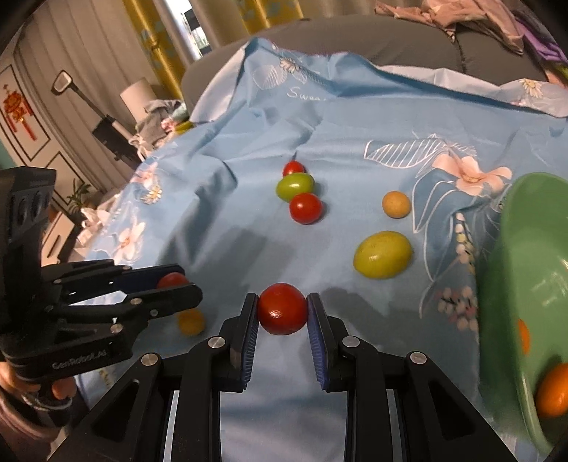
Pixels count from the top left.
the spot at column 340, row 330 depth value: 9 cm
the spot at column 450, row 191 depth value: 15 cm
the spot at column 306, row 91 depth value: 44 cm
